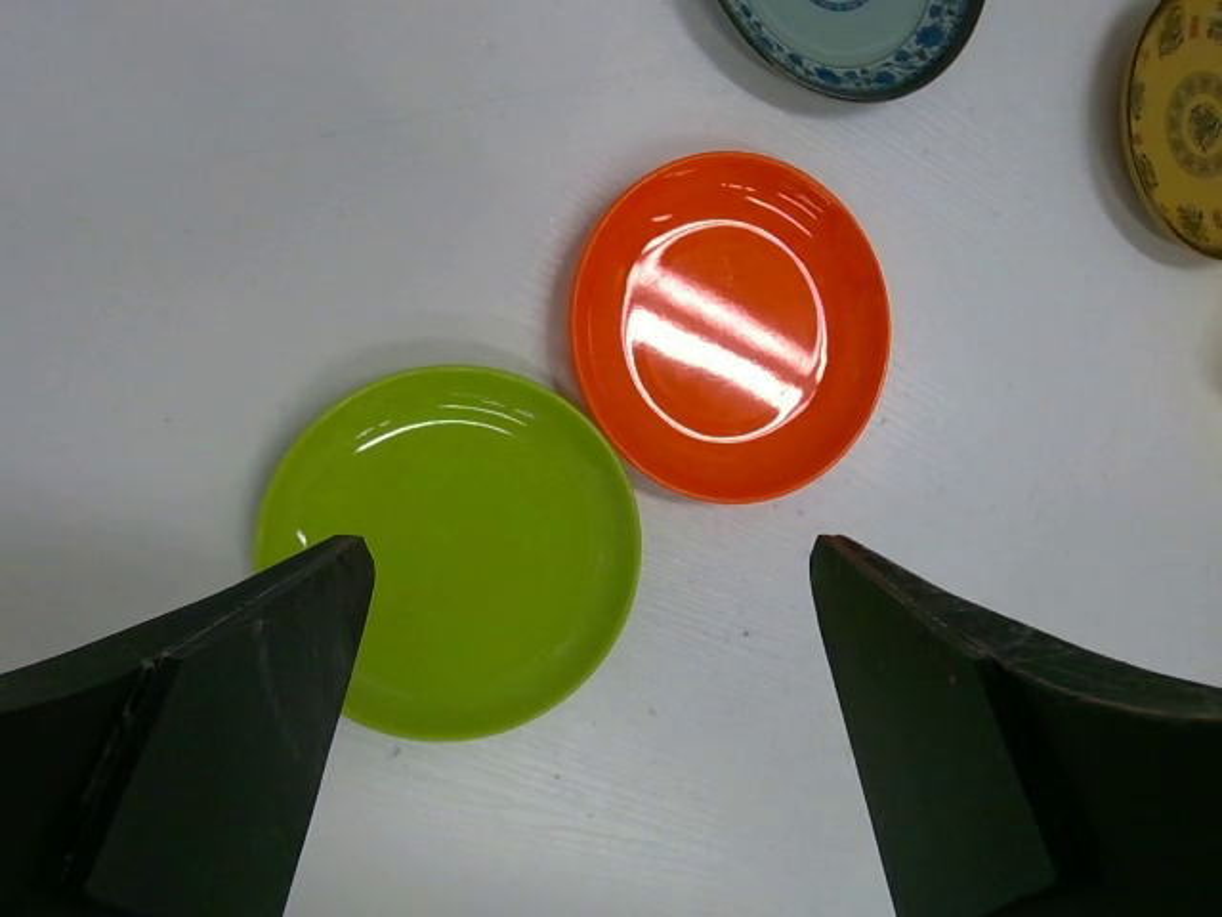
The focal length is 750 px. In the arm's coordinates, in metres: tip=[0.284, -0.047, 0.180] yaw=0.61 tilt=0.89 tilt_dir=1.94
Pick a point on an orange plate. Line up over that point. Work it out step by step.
Orange plate: pixel (732, 329)
Where the gripper would land: (492, 496)
Offset right in the image ~ 0.107 m
Offset up in the image ~ 0.071 m
Image right, in the arm's axes = (cos(yaw), sin(yaw)) = (cos(0.61), sin(0.61)) = (0.820, 0.573)
Image up, in the arm's axes = (-sin(yaw), cos(yaw)) = (-0.573, 0.820)
Move = offset right * image right + offset up * image up = 0.107 * (0.820, 0.573) + 0.071 * (-0.573, 0.820) = (0.047, 0.120) m
Target = tip + move = (0.284, -0.047) + (0.047, 0.120) = (0.331, 0.073) m
Distance to move = sqrt(0.047**2 + 0.120**2) = 0.129 m
Lined up to begin with (within 0.02 m)? 0.129 >= 0.02, so no
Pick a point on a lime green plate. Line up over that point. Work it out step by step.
Lime green plate: pixel (489, 501)
Where the gripper would land: (492, 496)
Offset right in the image ~ -0.001 m
Offset up in the image ~ -0.003 m
Image right, in the arm's axes = (cos(yaw), sin(yaw)) = (cos(0.61), sin(0.61)) = (0.820, 0.573)
Image up, in the arm's axes = (-sin(yaw), cos(yaw)) = (-0.573, 0.820)
Move = offset right * image right + offset up * image up = -0.001 * (0.820, 0.573) + (-0.003) * (-0.573, 0.820) = (0.001, -0.003) m
Target = tip + move = (0.284, -0.047) + (0.001, -0.003) = (0.285, -0.050) m
Distance to move = sqrt(0.001**2 + (-0.003)**2) = 0.003 m
Lined up to begin with (within 0.02 m)? 0.003 < 0.02, so yes
